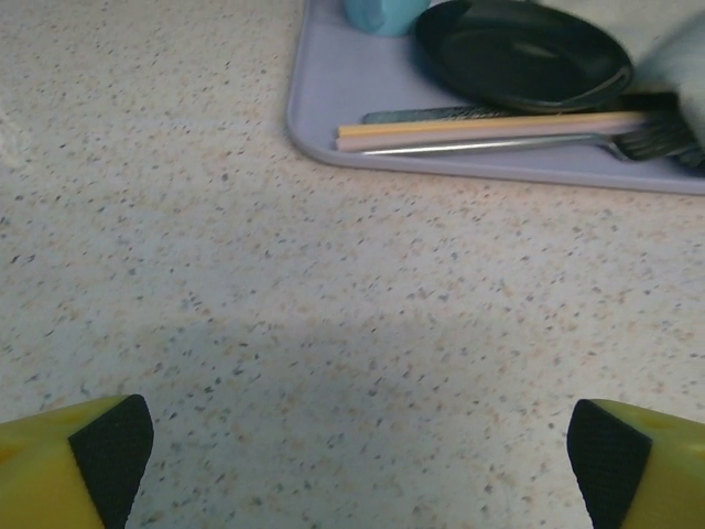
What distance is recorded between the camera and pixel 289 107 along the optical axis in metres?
0.252

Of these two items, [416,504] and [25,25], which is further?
[25,25]

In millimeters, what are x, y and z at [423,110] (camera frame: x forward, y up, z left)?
(265, 95, -44)

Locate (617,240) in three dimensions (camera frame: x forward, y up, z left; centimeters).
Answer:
(22.6, 1.2, -14.1)

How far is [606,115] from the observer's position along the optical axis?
269 millimetres

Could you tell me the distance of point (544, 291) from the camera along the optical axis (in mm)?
203

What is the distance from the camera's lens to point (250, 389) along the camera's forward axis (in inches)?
6.47

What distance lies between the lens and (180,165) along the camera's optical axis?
0.233 metres

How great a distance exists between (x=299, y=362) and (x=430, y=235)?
0.305 feet

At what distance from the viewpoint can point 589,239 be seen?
225 millimetres

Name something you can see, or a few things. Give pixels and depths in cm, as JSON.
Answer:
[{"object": "black plate", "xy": [518, 56], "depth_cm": 29.9}, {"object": "tray", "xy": [321, 122], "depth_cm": 25.2}]

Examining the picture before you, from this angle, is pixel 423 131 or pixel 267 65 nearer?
pixel 423 131

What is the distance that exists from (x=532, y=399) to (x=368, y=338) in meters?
0.070

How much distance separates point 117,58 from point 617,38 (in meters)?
0.361

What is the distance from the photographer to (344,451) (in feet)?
0.505

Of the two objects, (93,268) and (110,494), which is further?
(93,268)

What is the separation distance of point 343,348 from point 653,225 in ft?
0.619

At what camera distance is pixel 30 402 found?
155 millimetres
